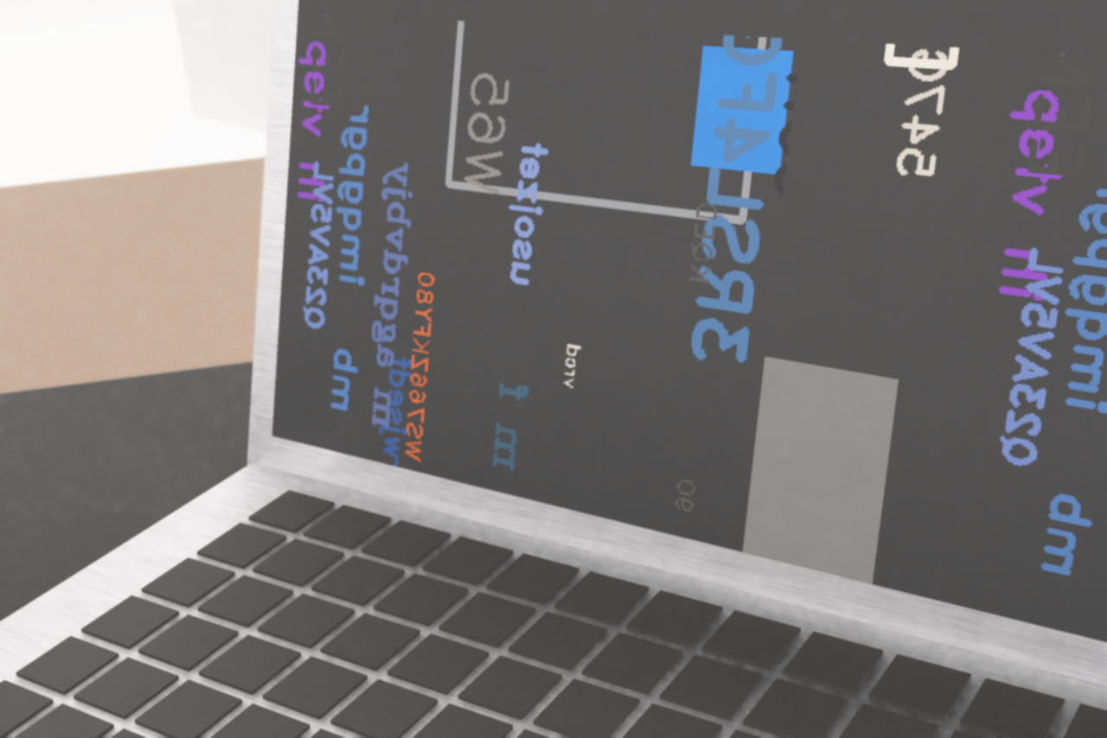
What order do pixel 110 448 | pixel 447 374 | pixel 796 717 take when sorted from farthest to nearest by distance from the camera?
pixel 110 448, pixel 447 374, pixel 796 717

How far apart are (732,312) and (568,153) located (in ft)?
0.186

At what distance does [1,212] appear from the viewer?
390.5 centimetres

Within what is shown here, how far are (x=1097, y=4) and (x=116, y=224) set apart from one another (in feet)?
11.972

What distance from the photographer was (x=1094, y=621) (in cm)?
30.7

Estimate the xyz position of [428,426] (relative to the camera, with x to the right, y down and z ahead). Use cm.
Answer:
(-3.2, 1.5, 39.3)

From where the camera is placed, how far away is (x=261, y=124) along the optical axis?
4428mm

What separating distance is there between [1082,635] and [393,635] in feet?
0.483

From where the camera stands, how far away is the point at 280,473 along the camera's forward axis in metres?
0.421

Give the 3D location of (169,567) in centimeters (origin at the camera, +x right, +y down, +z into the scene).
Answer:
(-9.6, 4.9, 37.9)

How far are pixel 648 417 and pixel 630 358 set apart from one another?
15 mm

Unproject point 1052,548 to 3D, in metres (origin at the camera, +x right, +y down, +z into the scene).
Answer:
(0.102, 0.037, 0.310)

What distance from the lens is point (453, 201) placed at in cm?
38.2

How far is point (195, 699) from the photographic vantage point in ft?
1.068

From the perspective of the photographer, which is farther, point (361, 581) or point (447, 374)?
point (447, 374)

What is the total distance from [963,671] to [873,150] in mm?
111

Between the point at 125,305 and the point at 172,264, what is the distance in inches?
9.50

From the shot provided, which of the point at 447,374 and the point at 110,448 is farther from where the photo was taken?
the point at 110,448

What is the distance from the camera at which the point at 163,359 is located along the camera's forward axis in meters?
2.930

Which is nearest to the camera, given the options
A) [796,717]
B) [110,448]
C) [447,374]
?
[796,717]

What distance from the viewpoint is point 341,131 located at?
1.310 feet

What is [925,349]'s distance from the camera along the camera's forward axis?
321mm

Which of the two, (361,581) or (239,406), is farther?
(239,406)
